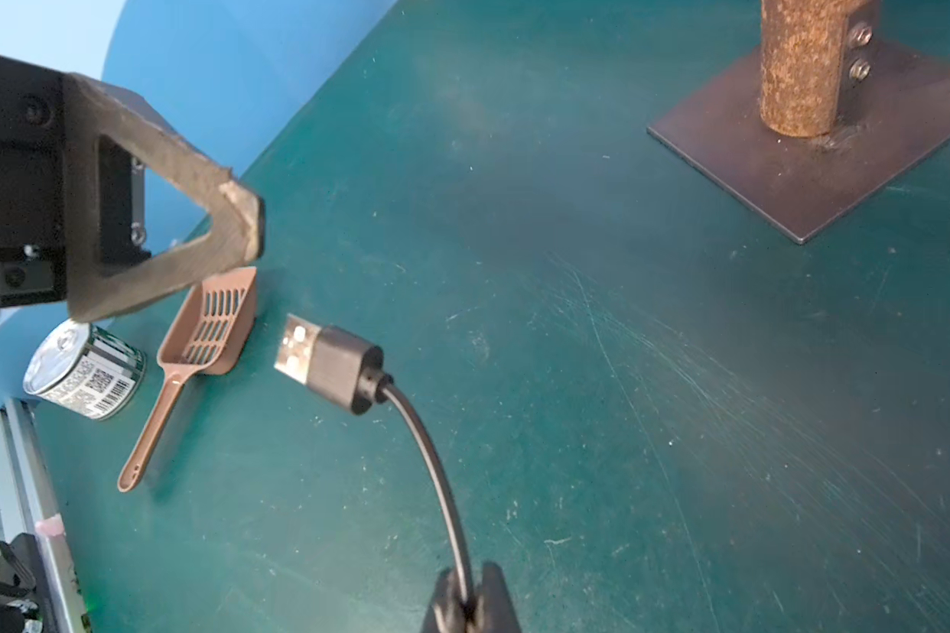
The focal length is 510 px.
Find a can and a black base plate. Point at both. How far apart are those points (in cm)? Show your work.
Can: at (83, 374), depth ≈ 47.3 cm
Black base plate: at (802, 180), depth ≈ 31.9 cm
Difference in the image plane ≈ 57.3 cm
Depth difference = 47.3 - 31.9 = 15.4 cm
Total distance = √(difference in the image plane² + depth difference²) = √(57.3² + 15.4²) = 59.3 cm
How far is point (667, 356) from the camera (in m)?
0.30
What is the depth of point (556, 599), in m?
0.26
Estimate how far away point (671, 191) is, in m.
0.36
